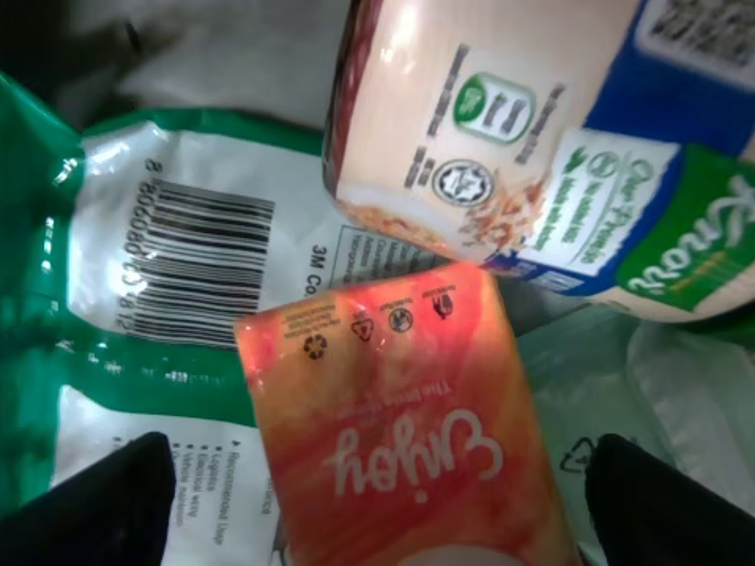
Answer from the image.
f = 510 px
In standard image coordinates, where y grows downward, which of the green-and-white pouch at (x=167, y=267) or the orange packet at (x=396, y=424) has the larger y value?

The orange packet

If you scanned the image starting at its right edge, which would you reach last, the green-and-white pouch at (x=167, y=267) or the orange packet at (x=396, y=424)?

The green-and-white pouch

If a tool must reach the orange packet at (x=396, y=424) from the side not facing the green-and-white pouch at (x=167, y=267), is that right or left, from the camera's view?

Right

